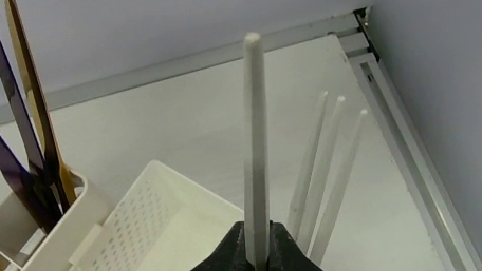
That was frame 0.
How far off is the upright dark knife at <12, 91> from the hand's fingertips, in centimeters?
15.5
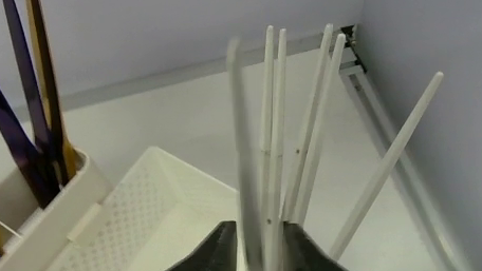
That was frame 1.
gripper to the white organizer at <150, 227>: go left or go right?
left
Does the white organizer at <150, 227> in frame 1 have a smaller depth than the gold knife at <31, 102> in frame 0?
no
